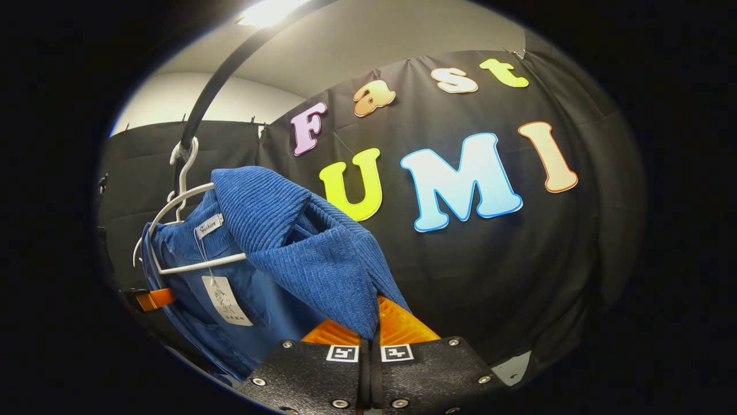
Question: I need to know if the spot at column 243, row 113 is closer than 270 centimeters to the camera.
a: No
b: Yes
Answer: b

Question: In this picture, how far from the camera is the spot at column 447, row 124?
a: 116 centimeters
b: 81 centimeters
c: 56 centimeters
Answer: c

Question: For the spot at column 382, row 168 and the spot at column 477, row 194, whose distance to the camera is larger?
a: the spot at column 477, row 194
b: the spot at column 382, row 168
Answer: b

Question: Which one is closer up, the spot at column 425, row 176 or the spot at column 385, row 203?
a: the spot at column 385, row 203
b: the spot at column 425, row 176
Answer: b

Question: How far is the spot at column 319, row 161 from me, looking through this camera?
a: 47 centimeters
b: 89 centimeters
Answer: b

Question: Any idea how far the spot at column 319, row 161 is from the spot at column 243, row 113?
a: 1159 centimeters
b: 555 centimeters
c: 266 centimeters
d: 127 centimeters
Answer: d

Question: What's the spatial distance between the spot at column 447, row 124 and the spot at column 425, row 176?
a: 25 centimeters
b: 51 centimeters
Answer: a

